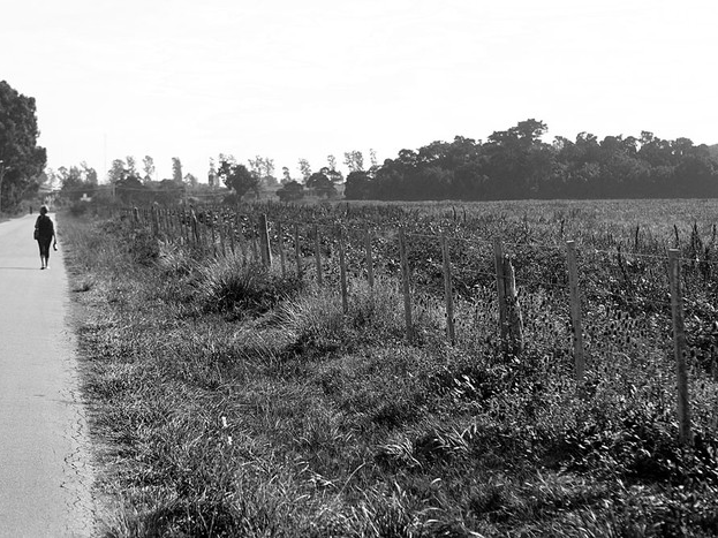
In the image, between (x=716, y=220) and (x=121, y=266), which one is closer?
(x=121, y=266)

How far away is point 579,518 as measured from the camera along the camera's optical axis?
4351 mm

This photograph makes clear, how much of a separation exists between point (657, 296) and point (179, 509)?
7.07 m

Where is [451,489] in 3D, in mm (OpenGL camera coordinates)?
(568, -1358, -5284)

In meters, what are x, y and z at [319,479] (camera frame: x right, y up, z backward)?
(-0.26, -1.39, -5.63)

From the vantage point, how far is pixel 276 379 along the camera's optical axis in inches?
339

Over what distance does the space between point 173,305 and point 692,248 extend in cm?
802

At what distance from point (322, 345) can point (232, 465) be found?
3961mm

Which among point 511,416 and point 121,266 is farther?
point 121,266

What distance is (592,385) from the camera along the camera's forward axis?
6.07 meters

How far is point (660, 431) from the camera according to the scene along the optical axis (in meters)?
5.21

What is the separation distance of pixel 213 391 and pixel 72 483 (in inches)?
109

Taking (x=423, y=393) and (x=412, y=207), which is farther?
(x=412, y=207)

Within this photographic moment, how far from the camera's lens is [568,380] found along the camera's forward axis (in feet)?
21.0

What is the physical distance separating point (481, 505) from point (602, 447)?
0.88 m

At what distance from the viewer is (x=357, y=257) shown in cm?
1566

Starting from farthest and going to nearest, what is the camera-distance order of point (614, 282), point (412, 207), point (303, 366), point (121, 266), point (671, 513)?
1. point (412, 207)
2. point (121, 266)
3. point (614, 282)
4. point (303, 366)
5. point (671, 513)

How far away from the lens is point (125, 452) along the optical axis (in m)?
6.06

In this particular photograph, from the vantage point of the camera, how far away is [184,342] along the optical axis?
10.2 m

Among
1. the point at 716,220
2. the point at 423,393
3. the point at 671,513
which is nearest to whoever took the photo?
the point at 671,513

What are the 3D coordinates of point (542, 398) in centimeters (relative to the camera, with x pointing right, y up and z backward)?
(133, -94, -623)

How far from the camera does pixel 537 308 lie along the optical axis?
8.92 meters

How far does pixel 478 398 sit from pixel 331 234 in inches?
632
